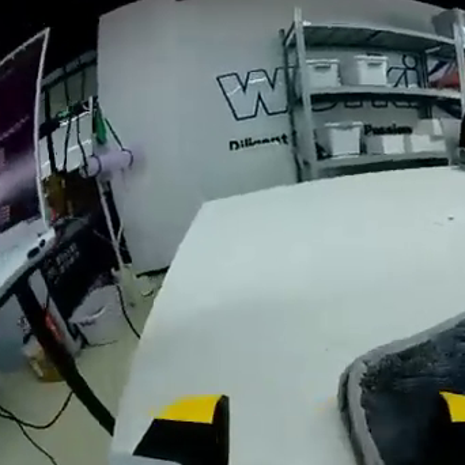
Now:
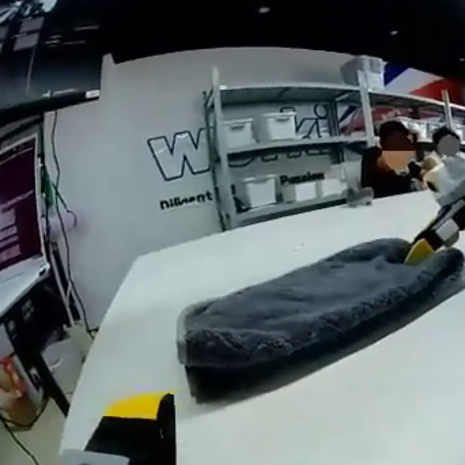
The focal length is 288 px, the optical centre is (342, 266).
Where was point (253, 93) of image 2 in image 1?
[338, 34]
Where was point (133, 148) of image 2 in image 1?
[201, 85]
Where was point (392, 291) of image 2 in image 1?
out of view
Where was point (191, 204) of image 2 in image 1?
[263, 146]
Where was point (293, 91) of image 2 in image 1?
[383, 36]
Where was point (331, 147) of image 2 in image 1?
[420, 101]
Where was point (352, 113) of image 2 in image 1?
[444, 68]
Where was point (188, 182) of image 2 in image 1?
[262, 123]
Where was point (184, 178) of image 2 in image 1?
[257, 119]
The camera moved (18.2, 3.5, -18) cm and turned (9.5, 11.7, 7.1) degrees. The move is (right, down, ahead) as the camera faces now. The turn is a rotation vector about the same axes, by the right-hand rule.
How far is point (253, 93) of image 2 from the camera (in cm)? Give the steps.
Match in image 1: (338, 34)
Lens distortion: too large to triangulate
Depth ≈ 214.6 cm
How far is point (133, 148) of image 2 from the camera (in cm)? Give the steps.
Match in image 1: (201, 85)
Lens distortion: too large to triangulate
Depth ≈ 198.0 cm
